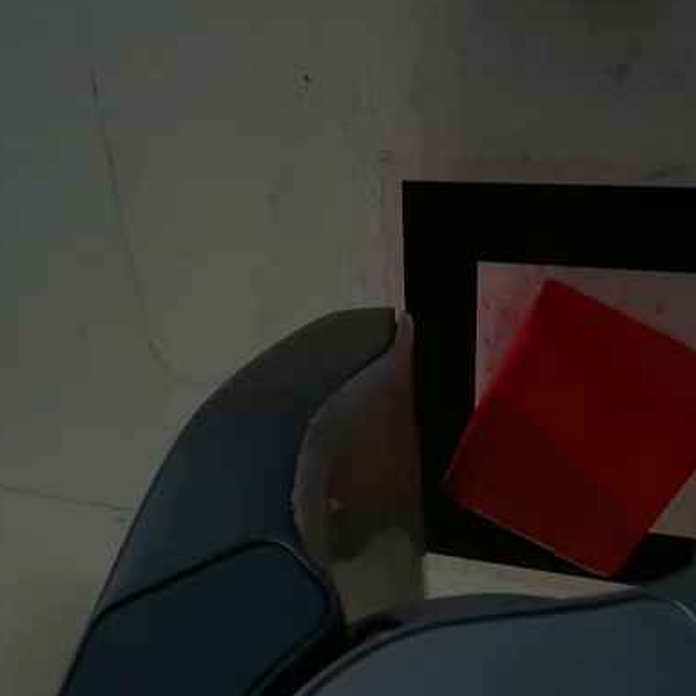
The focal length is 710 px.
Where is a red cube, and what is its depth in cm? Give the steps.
Pixel: (593, 426)
Endpoints: (492, 382), (683, 482)
Apparent size = √((683 - 492)² + (482 - 382)²) = 216 px
Real size ≈ 4.0 cm
Depth = focal length × real size / apparent size = 710 × 4.0 / 216 = 13.1 cm
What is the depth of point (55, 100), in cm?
18.2
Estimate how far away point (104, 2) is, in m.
0.168
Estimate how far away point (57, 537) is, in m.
0.255
